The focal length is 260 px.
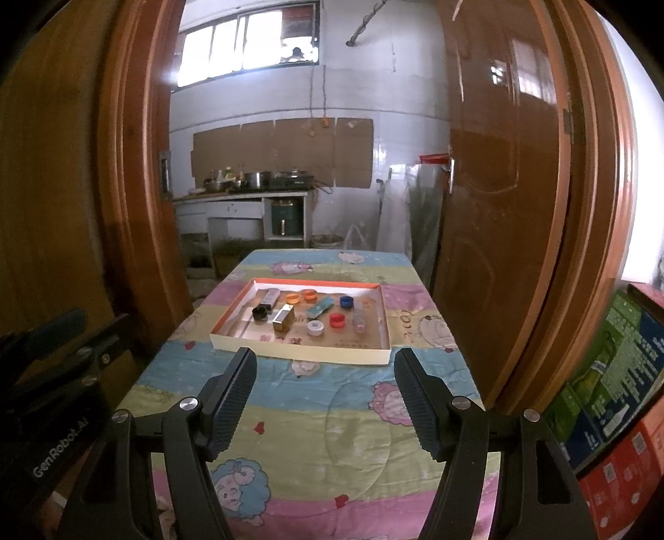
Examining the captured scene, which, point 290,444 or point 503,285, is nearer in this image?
point 290,444

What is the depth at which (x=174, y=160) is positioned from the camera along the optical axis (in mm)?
2174

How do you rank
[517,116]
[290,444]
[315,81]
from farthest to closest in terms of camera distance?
[315,81], [517,116], [290,444]

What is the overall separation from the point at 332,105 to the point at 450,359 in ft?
7.624

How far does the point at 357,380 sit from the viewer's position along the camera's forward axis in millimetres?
357

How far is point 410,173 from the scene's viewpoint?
211.7 cm

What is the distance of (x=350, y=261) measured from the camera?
792 millimetres

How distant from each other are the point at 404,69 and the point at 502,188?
6.675ft

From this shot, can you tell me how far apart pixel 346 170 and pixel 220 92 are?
156.0cm

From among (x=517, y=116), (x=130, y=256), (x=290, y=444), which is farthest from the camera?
(x=517, y=116)

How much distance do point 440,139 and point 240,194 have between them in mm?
1860

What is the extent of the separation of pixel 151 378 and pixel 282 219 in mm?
1792

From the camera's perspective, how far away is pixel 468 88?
69.9cm

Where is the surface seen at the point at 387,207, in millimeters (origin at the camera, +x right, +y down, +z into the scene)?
(397, -507, 1616)

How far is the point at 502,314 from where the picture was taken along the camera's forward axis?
62.7cm

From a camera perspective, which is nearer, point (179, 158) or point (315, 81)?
point (315, 81)

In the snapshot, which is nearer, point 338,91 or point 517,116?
point 517,116

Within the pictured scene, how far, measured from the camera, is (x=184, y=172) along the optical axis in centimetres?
222.1

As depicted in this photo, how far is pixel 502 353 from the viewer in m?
0.596

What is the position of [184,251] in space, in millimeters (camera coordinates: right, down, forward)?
(-1342, -312, 2120)

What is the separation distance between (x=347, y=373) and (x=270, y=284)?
315 millimetres

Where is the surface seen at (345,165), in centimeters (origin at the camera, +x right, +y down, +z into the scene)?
(16.3, -107.9, 214.3)

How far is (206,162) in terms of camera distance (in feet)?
7.146
